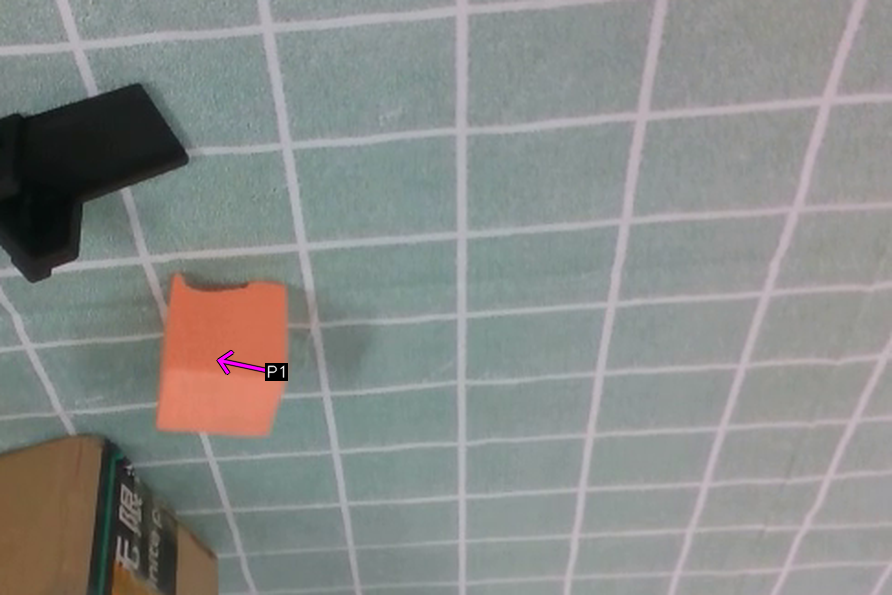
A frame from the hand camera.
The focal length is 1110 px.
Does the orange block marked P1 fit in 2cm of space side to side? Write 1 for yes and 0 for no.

0

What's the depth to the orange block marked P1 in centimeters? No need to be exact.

In camera coordinates, the orange block marked P1 has a depth of 33cm.

